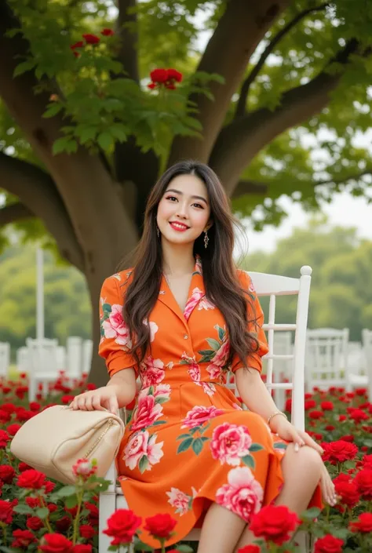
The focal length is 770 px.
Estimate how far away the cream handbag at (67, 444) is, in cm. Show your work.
Edges: (10, 444), (120, 444)
Actual span: about 31.8 cm
Apparent span = 120 - 10 = 110 px
Distance = focal length * actual span / apparent span = 770 * 31.8 / 110 = 222.6 cm
